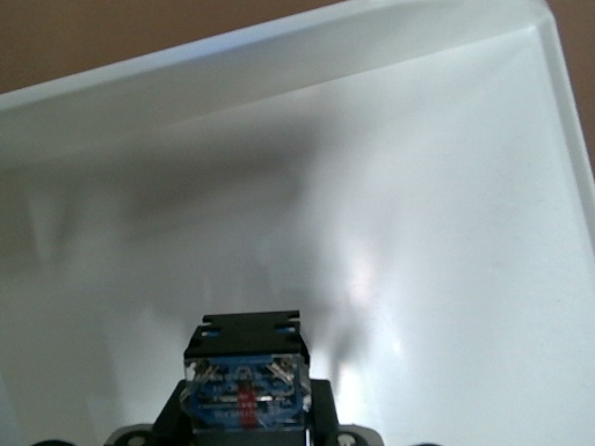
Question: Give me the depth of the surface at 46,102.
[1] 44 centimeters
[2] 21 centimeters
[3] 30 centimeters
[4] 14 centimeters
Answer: 4

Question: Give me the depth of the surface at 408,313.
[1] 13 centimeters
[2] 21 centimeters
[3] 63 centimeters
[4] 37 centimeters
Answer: 2

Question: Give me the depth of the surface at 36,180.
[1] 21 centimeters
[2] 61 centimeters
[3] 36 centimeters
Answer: 1

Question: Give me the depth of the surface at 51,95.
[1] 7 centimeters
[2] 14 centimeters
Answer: 2

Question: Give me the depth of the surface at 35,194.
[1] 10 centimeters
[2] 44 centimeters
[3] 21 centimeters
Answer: 3

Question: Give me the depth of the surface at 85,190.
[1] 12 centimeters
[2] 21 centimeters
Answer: 2

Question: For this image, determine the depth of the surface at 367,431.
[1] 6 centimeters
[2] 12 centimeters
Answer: 2

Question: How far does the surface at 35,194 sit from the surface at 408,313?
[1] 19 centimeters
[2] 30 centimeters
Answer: 1

